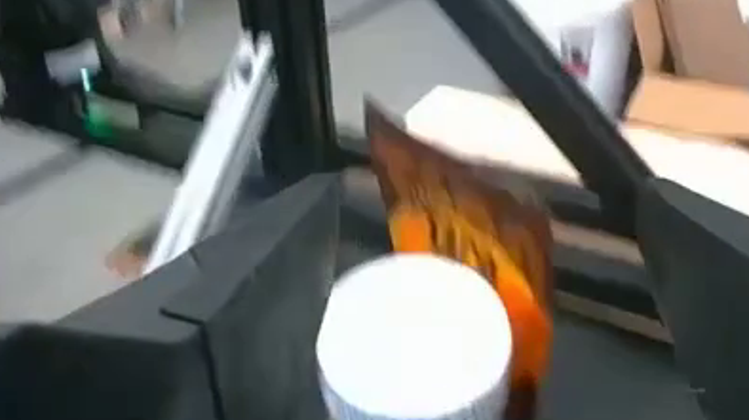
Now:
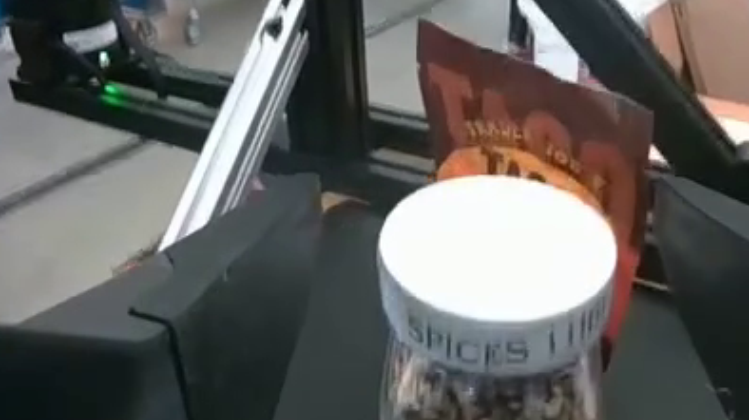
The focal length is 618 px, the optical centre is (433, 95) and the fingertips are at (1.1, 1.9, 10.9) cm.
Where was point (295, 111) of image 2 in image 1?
[268, 141]
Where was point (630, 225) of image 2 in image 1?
[542, 290]
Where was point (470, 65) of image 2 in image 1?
[409, 146]
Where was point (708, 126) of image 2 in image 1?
[639, 173]
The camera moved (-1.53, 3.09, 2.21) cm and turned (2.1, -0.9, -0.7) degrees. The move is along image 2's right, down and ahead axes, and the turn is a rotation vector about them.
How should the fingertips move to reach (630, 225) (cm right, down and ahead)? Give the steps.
Match in image 1: (542, 290)
Lens distortion: small
With the camera's turn undone = (542, 290) rotated by (-2.1, 0.9, 0.7) degrees = (551, 317)
Disparity in y = 317 − 225 = 92 px
Pixels from centre = 317 − 95 = 222 px
Depth = (focal length × move down − pixels from centre × move ahead) / disparity = (618 × 3.09 − 222 × 2.21) / 92 = (1909.62 − 490.62) / 92 = 1419 / 92 = 15.4 cm
Right of the camera = (x − centre x) × depth / focal length = (630 − 433) × 15.4 / 618 = 4.9 cm
Down from the camera = (y − centre y) × depth / focal length = (225 − 95) × 15.4 / 618 = 3.2 cm
From the fingertips = (right, down, depth) − fingertips = (4.9, 3.2, 15.4) − (1.1, 1.9, 10.9) = (3.8, 1.3, 4.5) cm
Between the fingers? no
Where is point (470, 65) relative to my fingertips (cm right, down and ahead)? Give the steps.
Match in image 1: (409, 146)
Lens distortion: small
With the camera's turn undone = (409, 146) rotated by (-2.1, 0.9, 0.7) degrees = (418, 169)
Disparity in y = 169 − 65 = 104 px
Pixels from centre = 169 − 95 = 74 px
Depth = (focal length × move down − pixels from centre × move ahead) / disparity = (618 × 3.09 − 74 × 2.21) / 104 = (1909.62 − 163.54) / 104 = 1746.08 / 104 = 16.8 cm
Right of the camera = (x − centre x) × depth / focal length = (470 − 433) × 16.8 / 618 = 1.0 cm
Down from the camera = (y − centre y) × depth / focal length = (65 − 95) × 16.8 / 618 = -0.8 cm
From the fingertips = (right, down, depth) − fingertips = (1.0, -0.8, 16.8) − (1.1, 1.9, 10.9) = (-0.1, -2.7, 5.9) cm
Between the fingers? no
